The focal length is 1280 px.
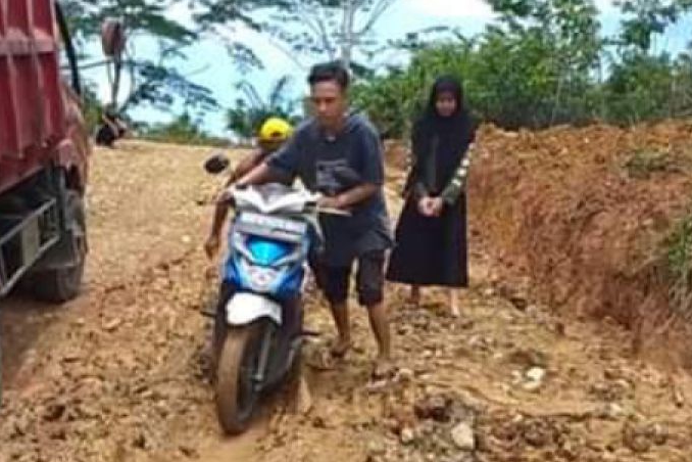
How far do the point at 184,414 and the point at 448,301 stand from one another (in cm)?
217

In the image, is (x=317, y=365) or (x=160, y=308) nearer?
(x=317, y=365)

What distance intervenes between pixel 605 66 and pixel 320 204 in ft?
28.6

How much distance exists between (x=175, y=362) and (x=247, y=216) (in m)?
1.12

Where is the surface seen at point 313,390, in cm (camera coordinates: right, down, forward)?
(-14, 70, 555)

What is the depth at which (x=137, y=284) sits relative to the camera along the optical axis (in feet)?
27.3

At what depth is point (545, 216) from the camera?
8.30 meters

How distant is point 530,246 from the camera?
8.29 meters

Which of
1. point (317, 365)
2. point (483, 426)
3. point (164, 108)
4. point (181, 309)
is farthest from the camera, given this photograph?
point (164, 108)

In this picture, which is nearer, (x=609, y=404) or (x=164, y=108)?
(x=609, y=404)

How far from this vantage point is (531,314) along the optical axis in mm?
6961

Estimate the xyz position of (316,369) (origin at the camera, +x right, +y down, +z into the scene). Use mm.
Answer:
(-133, 634, 5842)

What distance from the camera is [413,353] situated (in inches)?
238

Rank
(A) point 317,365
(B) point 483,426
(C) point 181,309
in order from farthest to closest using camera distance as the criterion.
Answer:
(C) point 181,309 → (A) point 317,365 → (B) point 483,426

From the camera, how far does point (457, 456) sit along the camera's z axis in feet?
15.3

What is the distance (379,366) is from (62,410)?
4.60ft

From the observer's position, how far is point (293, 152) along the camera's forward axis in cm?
561

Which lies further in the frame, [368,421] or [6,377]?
[6,377]

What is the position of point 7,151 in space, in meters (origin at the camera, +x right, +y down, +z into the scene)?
(-1.68, -0.39, 6.26)

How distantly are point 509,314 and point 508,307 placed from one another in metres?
0.21

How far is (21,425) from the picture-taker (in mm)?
5165

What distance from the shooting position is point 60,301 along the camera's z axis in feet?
26.1

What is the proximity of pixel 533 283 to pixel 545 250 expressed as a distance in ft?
1.03
